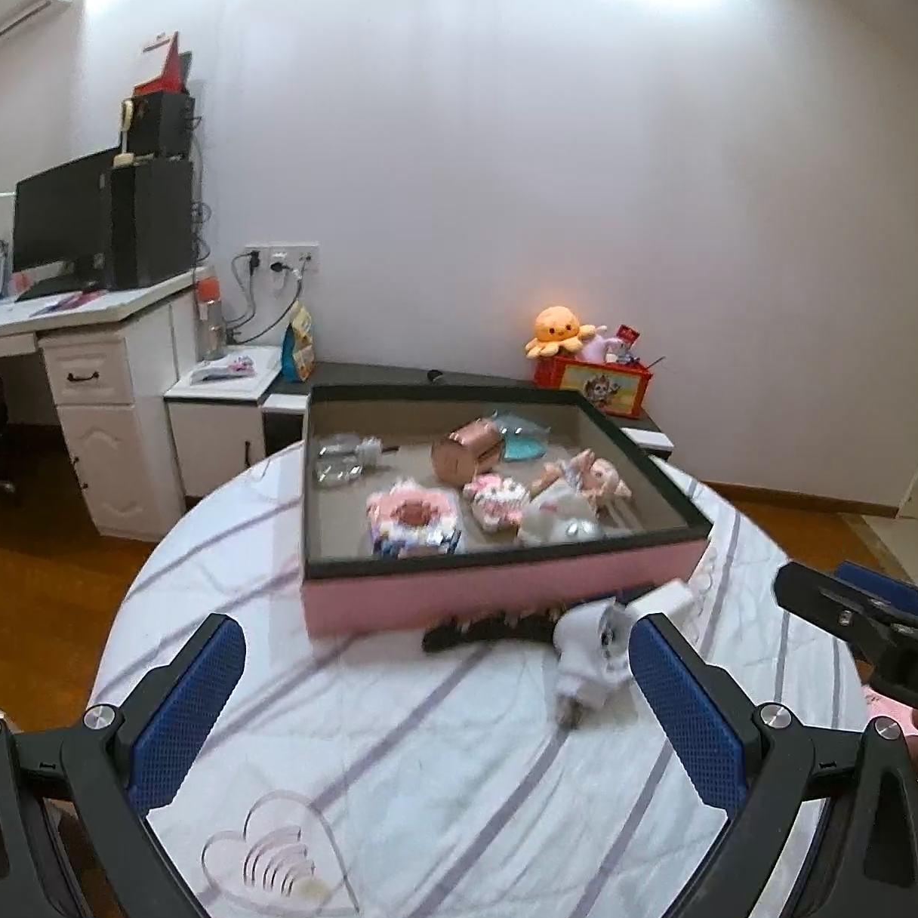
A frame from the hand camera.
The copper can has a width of 0.040 metres.
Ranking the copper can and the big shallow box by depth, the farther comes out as the copper can.
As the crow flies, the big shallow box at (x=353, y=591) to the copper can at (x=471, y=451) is 0.170 metres.
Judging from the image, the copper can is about 0.066 metres long.
